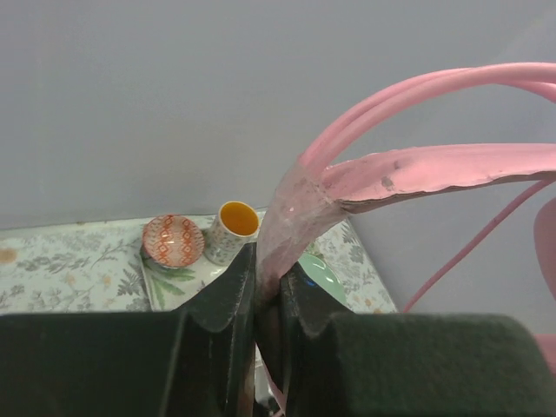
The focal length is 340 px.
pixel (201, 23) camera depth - 44 cm
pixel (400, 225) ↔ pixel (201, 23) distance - 74 cm
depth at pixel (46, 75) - 41 cm
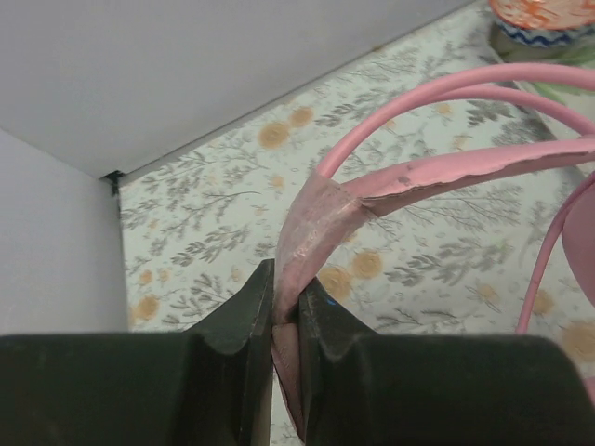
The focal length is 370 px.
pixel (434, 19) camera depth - 44 cm
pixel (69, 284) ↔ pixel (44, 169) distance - 16 cm
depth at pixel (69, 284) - 43 cm
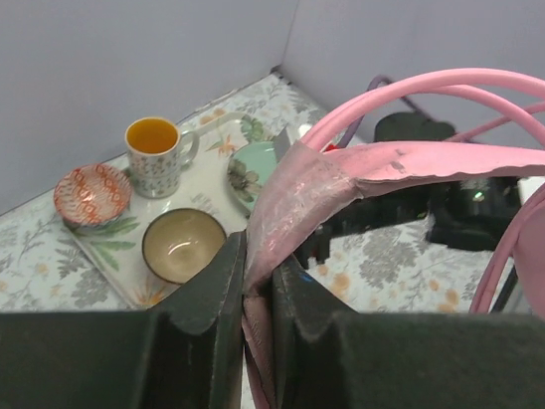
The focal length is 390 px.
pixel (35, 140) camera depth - 60 cm
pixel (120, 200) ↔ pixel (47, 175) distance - 14 cm
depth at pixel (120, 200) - 66 cm
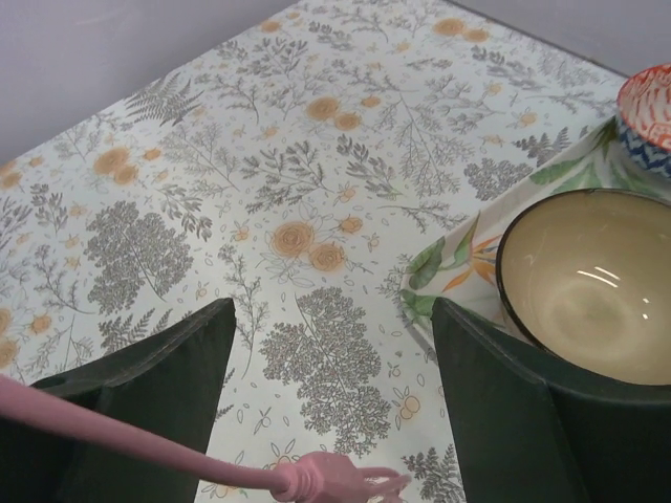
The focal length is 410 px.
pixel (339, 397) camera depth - 30 cm
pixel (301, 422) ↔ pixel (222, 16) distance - 59 cm
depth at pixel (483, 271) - 32 cm
